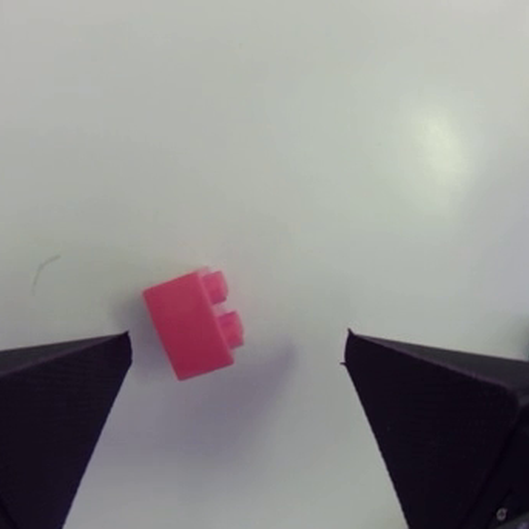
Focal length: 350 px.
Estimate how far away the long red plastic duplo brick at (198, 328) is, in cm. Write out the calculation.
Actual size ≈ 3.0 cm
Edge pixels: (180, 278), (214, 369)
Size in the image = √((214 − 180)² + (369 − 278)²) = 97 px
Distance from the camera = focal length × actual size / size in the image = 350 × 3.0 / 97 = 10.8 cm
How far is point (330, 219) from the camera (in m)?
0.134
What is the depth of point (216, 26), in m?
0.134
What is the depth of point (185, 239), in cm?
13.6
